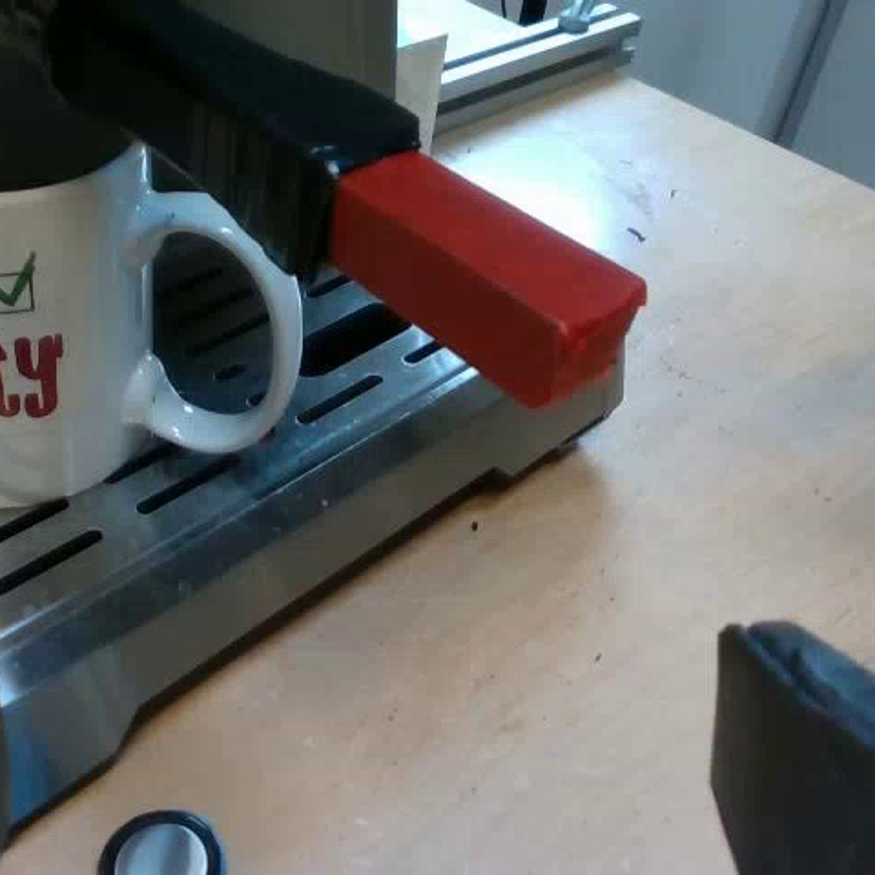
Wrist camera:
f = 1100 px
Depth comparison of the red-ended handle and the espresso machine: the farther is the espresso machine.
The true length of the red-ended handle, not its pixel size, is five centimetres.
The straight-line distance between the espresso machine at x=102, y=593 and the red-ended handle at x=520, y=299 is seventeen centimetres.
